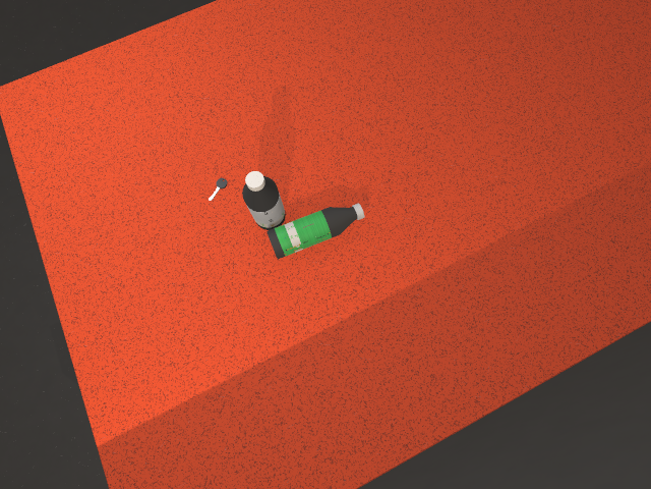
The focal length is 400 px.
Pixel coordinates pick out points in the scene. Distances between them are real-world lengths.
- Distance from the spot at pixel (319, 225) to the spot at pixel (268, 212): 10cm
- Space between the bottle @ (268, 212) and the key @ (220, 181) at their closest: 8cm
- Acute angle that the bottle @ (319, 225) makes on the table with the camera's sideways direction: 22 deg
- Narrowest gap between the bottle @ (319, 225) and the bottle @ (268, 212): 1cm
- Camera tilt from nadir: 18 deg
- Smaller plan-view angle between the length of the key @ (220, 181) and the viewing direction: 35 deg
